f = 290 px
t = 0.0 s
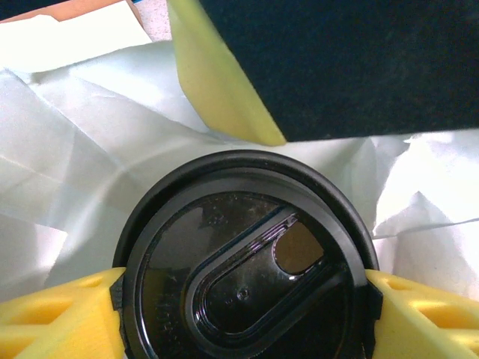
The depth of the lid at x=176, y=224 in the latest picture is 9 cm.
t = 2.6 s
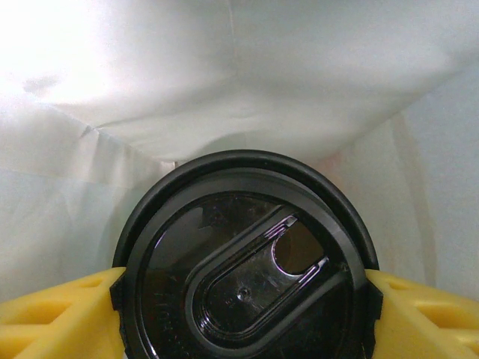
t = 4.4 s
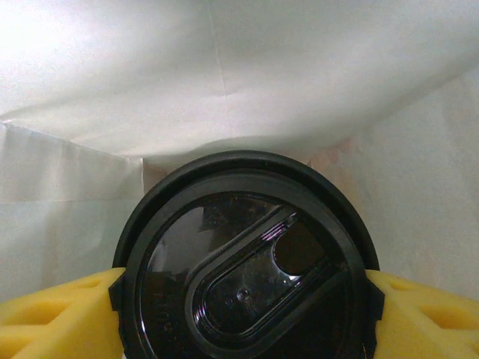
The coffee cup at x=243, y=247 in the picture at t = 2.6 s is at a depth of 8 cm.
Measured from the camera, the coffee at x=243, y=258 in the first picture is 9 cm away.
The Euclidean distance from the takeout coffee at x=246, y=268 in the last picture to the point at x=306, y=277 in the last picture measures 2 cm.
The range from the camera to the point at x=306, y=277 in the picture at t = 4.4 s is 9 cm.
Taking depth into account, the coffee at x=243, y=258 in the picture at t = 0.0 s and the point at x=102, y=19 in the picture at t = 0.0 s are 47 cm apart.
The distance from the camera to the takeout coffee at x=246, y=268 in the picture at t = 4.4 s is 9 cm.
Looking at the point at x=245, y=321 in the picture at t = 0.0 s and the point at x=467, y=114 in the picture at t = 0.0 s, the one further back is the point at x=245, y=321 in the picture at t = 0.0 s.
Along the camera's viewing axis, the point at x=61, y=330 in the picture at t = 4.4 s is 6 cm out.
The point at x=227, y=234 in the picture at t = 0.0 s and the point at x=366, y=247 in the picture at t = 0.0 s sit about 4 cm from each other.
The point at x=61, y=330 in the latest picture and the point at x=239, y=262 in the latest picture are 5 cm apart.
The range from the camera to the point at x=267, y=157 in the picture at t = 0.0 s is 9 cm.
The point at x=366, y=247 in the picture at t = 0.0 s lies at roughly 9 cm from the camera.
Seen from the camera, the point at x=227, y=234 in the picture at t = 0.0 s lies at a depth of 9 cm.
